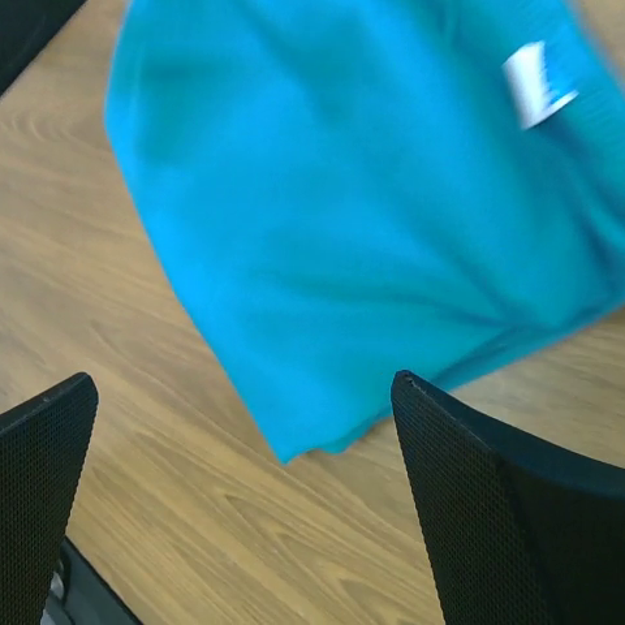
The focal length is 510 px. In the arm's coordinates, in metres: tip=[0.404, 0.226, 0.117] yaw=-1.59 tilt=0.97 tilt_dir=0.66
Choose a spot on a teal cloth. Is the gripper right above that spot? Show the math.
Teal cloth: pixel (357, 220)
Spot straight below the gripper: (383, 336)
Gap right in the image ~ -0.011 m
Gap up in the image ~ 0.047 m
Image right, in the arm's axes = (cos(yaw), sin(yaw)) = (cos(-1.59), sin(-1.59)) = (-0.019, -1.000)
Image up, in the arm's axes = (-sin(yaw), cos(yaw)) = (1.000, -0.019)
Move = gap right * image right + gap up * image up = -0.011 * (-0.019, -1.000) + 0.047 * (1.000, -0.019) = (0.047, 0.010) m
Target = tip + move = (0.404, 0.226) + (0.047, 0.010) = (0.451, 0.236) m
Distance to move = sqrt(0.047**2 + 0.010**2) = 0.048 m
Lined up (within 0.02 m)? 0.048 >= 0.02, so no
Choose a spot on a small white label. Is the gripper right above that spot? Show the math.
Small white label: pixel (539, 100)
Spot straight below the gripper: (383, 336)
Gap right in the image ~ 0.049 m
Gap up in the image ~ 0.086 m
Image right, in the arm's axes = (cos(yaw), sin(yaw)) = (cos(-1.59), sin(-1.59)) = (-0.019, -1.000)
Image up, in the arm's axes = (-sin(yaw), cos(yaw)) = (1.000, -0.019)
Move = gap right * image right + gap up * image up = 0.049 * (-0.019, -1.000) + 0.086 * (1.000, -0.019) = (0.085, -0.051) m
Target = tip + move = (0.404, 0.226) + (0.085, -0.051) = (0.489, 0.175) m
Distance to move = sqrt(0.085**2 + (-0.051)**2) = 0.099 m
Lined up (within 0.02 m)? 0.099 >= 0.02, so no
